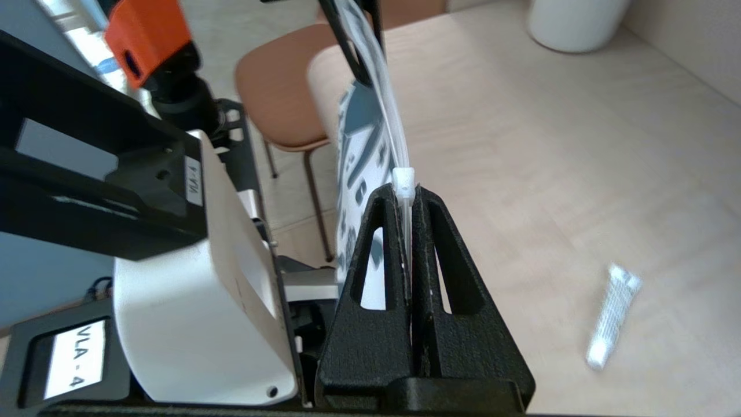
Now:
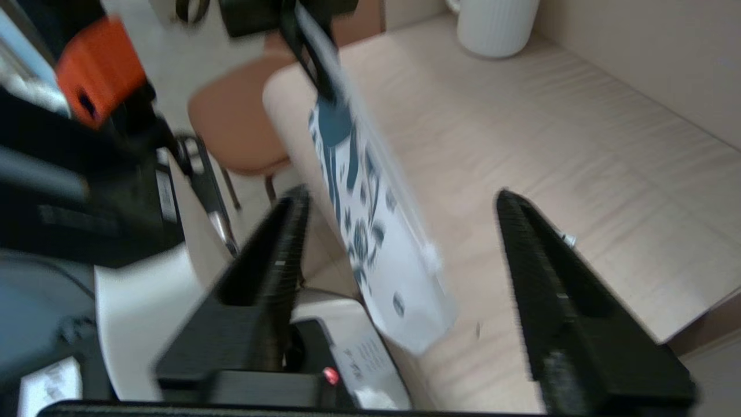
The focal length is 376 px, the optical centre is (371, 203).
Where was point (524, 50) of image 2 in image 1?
[606, 46]
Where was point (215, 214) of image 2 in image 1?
[248, 192]
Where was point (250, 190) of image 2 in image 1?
[288, 160]
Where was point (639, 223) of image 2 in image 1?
[722, 270]
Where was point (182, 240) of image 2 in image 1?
[204, 235]
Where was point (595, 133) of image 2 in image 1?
[680, 154]
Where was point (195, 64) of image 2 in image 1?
[247, 25]
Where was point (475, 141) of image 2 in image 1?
[535, 148]
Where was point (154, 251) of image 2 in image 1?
[173, 244]
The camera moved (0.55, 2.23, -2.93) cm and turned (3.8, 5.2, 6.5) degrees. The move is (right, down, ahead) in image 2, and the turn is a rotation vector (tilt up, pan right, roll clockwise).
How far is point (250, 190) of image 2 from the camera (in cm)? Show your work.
In image 1: (288, 160)
Lens distortion: small
Corrected for the turn = (288, 160) rotated by (-3.8, -5.2, -6.5) degrees = (249, 196)
Parallax in y = 196 - 190 = 6 px, too small to triangulate
Depth ≈ 148.0 cm
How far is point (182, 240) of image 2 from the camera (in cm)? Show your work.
In image 1: (204, 235)
Lens distortion: small
Corrected for the turn = (204, 235) rotated by (-3.8, -5.2, -6.5) degrees = (166, 284)
Parallax in y = 284 - 240 = 44 px
Pixels from centre = 284 - 203 = 81 px
Depth = (focal length * move down - pixels from centre * move ahead) / parallax = (376 * 2.23 - 81 * (-2.93)) / 44 = (838.48 - (-237.33)) / 44 = 1075.81 / 44 = 24.5 cm
